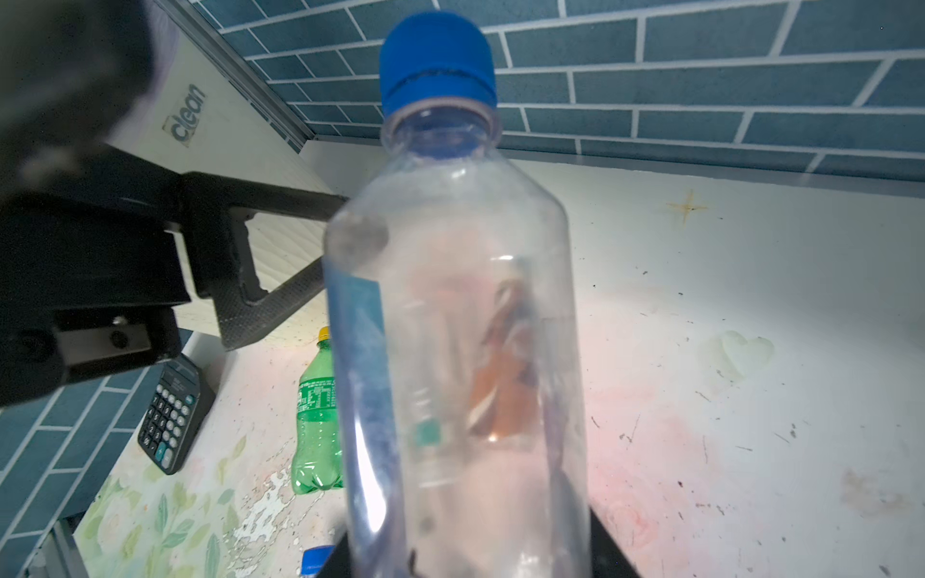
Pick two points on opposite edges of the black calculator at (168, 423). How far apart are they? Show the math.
Real size: about 14.7 cm
Opposite edges: (151, 458), (197, 366)
Apparent size = sqrt((197 - 151)^2 + (458 - 366)^2) = 103 px
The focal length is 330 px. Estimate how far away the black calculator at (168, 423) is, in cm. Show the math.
Distance = focal length * real size / apparent size = 330 * 14.7 / 103 = 47.1 cm
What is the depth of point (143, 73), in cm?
22.8
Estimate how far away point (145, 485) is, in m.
0.472
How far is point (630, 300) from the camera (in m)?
0.308
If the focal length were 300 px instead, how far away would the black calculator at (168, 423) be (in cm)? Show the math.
Distance = focal length * real size / apparent size = 300 * 14.7 / 103 = 42.8 cm
